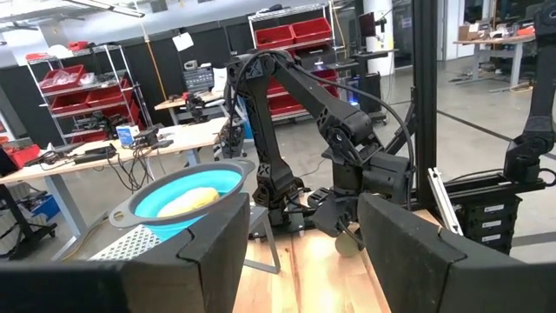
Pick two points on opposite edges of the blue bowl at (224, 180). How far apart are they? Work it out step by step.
Real size ≈ 23.2 cm
Opposite edges: (129, 227), (250, 161)
Size in the image = √((250 - 129)² + (227 - 161)²) = 138 px
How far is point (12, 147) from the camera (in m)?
2.133
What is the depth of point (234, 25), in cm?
428.5
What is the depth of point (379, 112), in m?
3.983
